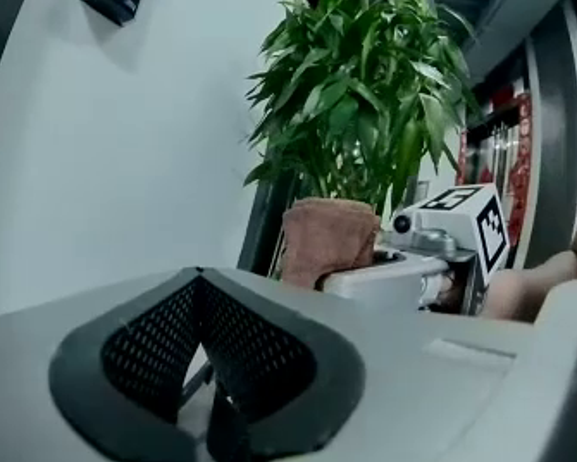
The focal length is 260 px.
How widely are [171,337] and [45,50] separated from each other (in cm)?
33.7

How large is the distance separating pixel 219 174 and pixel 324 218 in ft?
1.871

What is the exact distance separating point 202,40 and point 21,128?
41.8cm

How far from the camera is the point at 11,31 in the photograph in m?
0.111

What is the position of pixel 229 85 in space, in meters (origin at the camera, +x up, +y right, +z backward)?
(0.377, -0.138, -0.597)

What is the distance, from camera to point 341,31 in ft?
1.672

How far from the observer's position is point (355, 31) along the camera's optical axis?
517 millimetres

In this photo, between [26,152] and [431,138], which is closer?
[26,152]

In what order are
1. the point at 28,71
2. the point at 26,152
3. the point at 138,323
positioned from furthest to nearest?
1. the point at 26,152
2. the point at 28,71
3. the point at 138,323

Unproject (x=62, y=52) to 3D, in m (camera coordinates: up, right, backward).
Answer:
(0.203, -0.264, -0.180)

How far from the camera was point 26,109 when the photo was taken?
17.1cm

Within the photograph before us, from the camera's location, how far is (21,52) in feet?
0.440

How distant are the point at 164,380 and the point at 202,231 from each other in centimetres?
64.7

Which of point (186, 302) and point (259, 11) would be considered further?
point (259, 11)

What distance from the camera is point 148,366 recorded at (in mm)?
80

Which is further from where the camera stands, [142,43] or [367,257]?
[142,43]

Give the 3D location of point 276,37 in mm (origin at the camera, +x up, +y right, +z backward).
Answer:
(563, -1, -641)

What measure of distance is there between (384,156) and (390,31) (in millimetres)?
347

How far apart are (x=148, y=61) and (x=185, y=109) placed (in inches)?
5.56

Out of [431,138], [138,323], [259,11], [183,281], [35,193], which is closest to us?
[138,323]

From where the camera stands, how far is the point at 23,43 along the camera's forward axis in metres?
0.131

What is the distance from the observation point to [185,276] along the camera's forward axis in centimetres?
10.2

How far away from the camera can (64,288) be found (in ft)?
1.041
